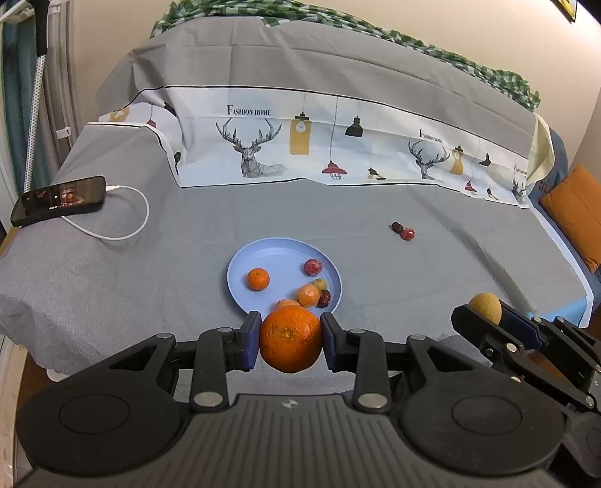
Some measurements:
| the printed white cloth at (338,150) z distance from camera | 815 mm. |
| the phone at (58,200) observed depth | 289 mm. |
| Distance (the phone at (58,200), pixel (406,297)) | 619 mm. |
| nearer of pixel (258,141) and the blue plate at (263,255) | The blue plate at (263,255). |
